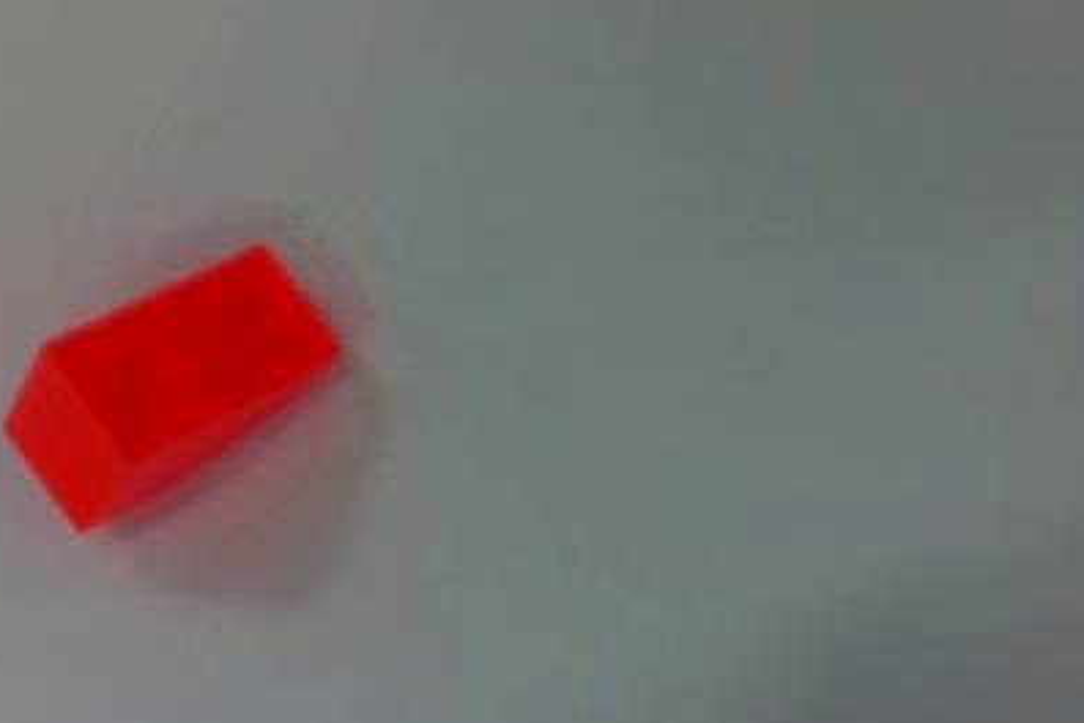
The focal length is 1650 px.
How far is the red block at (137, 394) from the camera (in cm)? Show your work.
Real span ≈ 3.5 cm
Edge pixels: (32, 462), (300, 291)
Apparent span = √((300 - 32)² + (462 - 291)²) = 318 px
Depth = focal length × real span / apparent span = 1650 × 3.5 / 318 = 18.2 cm
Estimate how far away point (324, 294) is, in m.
0.195
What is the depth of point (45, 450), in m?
0.181
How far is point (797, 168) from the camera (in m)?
0.197
